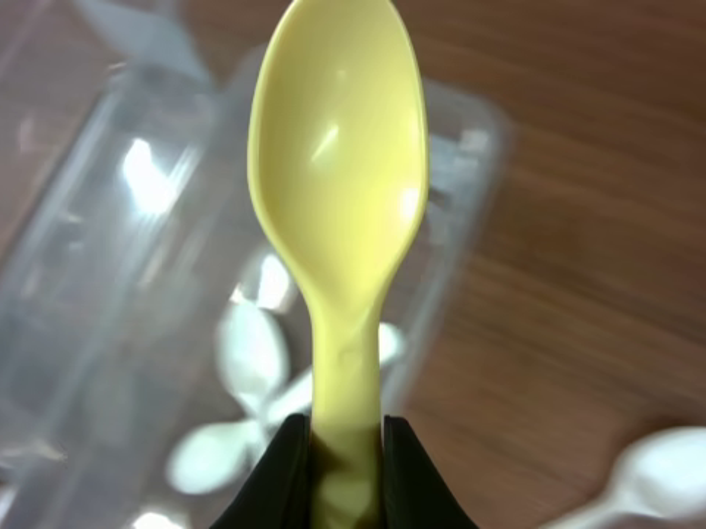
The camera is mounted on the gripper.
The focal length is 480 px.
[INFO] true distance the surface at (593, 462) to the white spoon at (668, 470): 1.4in.
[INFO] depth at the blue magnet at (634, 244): Not in the image.
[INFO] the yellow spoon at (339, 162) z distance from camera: 3.5in.
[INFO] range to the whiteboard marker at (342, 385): Not visible.
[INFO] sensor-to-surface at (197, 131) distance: 13.5in.
